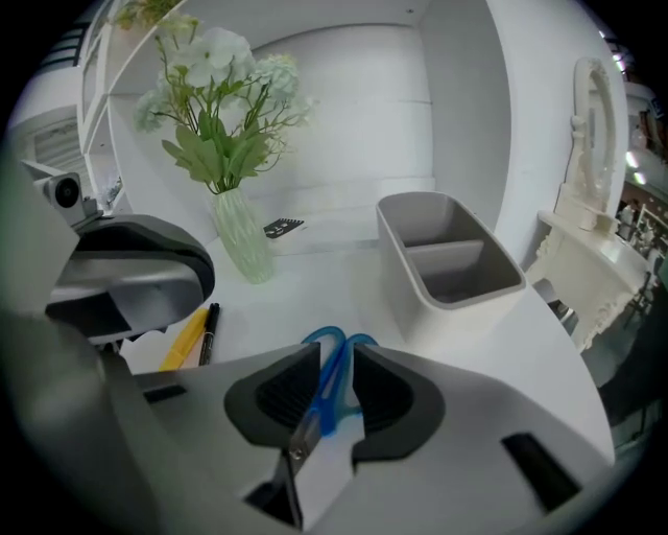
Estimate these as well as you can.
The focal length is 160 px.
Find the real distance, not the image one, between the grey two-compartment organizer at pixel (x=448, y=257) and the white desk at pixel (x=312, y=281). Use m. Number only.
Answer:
0.154
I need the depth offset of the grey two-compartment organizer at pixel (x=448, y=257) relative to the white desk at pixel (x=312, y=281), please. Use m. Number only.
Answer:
-0.087
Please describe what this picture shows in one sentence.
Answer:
A wrist-mounted camera view shows a gripper holding blue-handled scissors above a white surface with a vase of flowers, two pens and a two-compartment organizer.
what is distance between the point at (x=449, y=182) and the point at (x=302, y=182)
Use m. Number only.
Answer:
0.360
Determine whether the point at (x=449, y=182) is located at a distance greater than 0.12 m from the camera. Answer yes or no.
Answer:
Yes.
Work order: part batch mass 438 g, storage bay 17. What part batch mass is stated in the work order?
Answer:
438 g
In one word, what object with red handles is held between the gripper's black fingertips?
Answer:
Scissors, although the handles are blue.
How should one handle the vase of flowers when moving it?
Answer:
Grip the body of the vase firmly and keep it upright so that it does not tip over.
